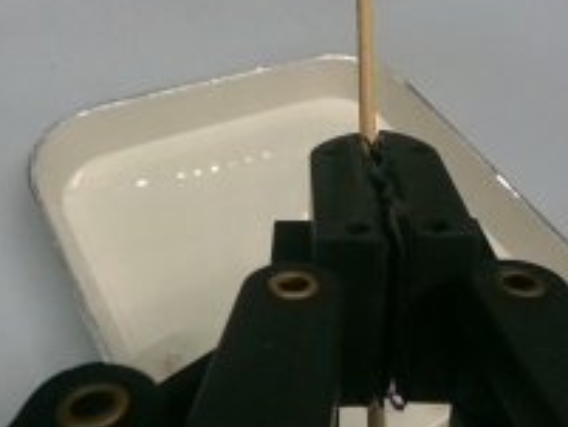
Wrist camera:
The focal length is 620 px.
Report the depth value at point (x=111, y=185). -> 8.4 in
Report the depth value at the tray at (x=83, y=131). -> 8.3 in
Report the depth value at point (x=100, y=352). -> 6.3 in
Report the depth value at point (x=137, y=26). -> 10.8 in
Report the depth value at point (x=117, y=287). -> 7.5 in
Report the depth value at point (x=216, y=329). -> 7.3 in
